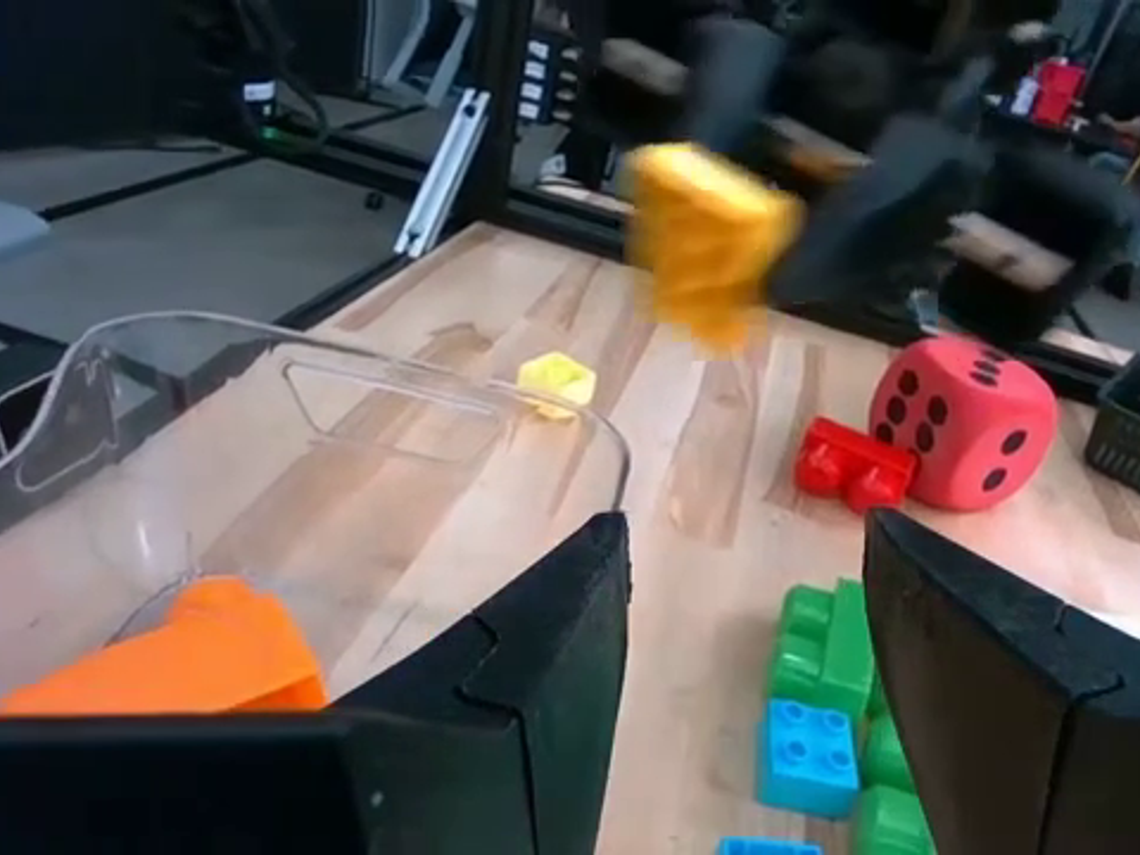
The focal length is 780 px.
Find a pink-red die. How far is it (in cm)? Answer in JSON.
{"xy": [965, 428], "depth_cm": 42.6}
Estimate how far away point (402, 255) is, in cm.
57.8
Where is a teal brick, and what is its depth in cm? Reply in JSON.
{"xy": [803, 756], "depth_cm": 27.4}
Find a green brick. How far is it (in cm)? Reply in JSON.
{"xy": [822, 635], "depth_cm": 32.1}
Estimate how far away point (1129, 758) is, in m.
0.05
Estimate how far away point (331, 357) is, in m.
0.26
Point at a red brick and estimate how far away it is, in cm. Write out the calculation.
Location: (846, 464)
Opposite edges: (800, 449), (906, 491)
Span in the image = sqrt((906 - 800)^2 + (491 - 449)^2) = 114 px
Physical span ≈ 6.4 cm
Depth = focal length * physical span / span in the image = 780 * 6.4 / 114 = 43.8 cm
